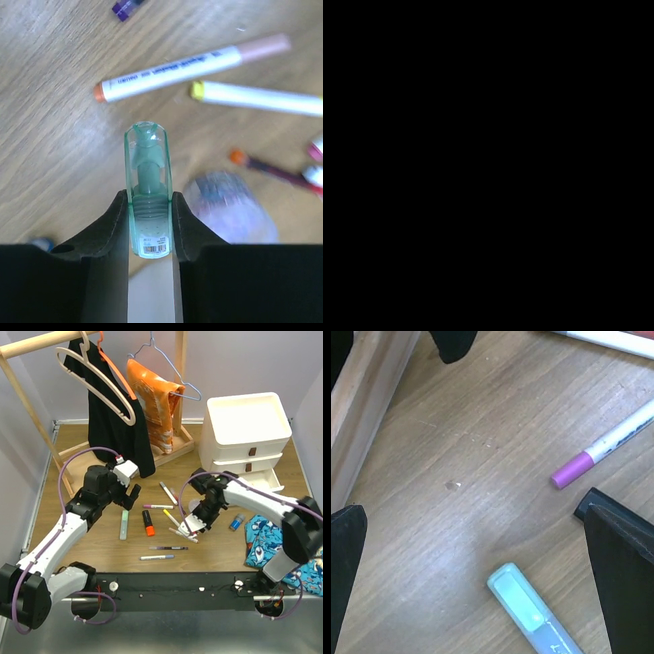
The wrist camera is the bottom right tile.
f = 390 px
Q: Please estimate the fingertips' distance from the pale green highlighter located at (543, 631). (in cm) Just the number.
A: 14.3
